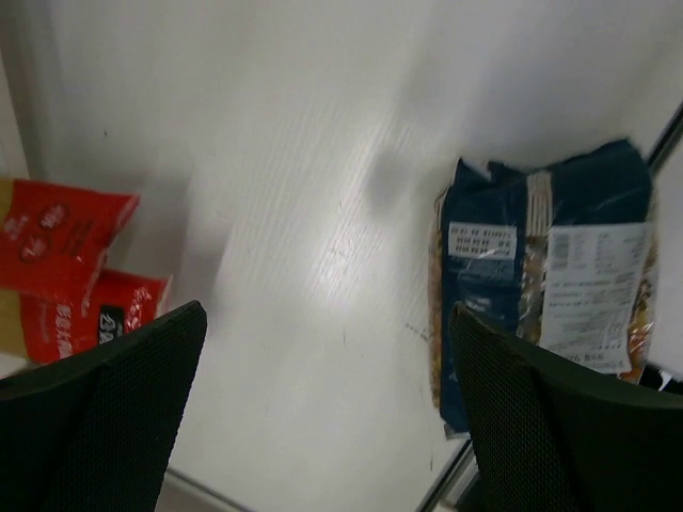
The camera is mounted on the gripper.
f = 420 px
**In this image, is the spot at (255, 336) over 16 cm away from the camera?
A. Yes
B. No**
A.

